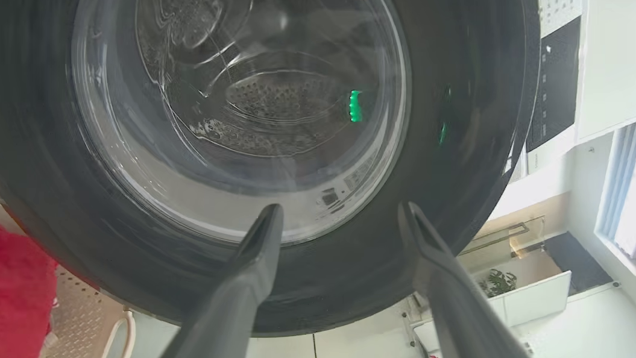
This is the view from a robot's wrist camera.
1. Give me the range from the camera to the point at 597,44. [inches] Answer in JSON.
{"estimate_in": 13.1}
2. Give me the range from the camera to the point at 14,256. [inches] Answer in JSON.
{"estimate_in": 12.2}
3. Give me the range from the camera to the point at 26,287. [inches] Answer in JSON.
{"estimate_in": 12.5}
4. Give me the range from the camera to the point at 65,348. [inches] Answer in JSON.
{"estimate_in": 13.8}
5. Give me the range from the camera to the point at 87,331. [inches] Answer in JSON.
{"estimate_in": 14.4}
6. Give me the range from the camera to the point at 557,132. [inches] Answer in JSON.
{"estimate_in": 15.6}
